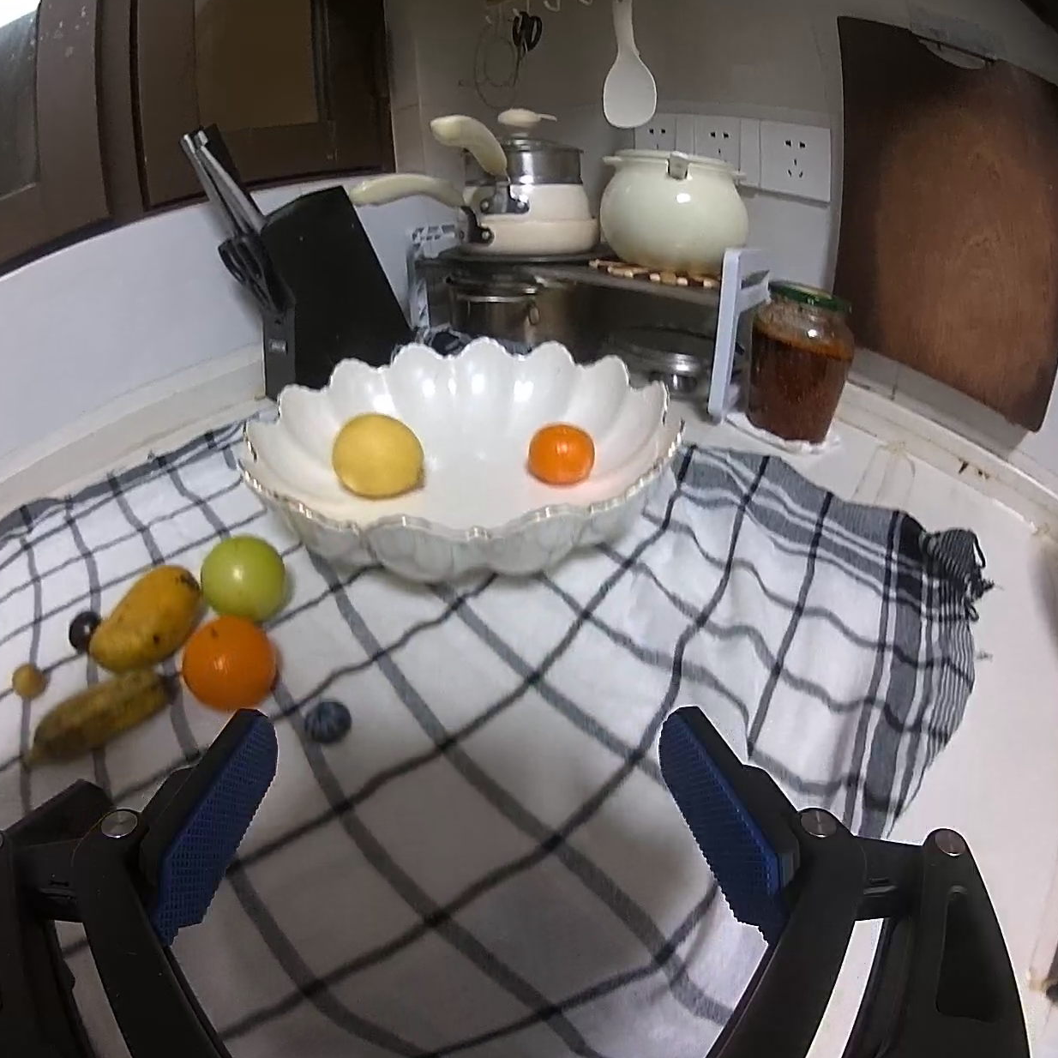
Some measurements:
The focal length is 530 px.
Which is physically smaller: the lemon, or the small orange at (561, 453)?
The small orange
The lemon is where the white scalloped bowl at (598, 516) has to end up. Which way does it move, left or right?
Left
Horizontal direction for moving the lemon to the small orange at (561, 453)? (left/right)
Right
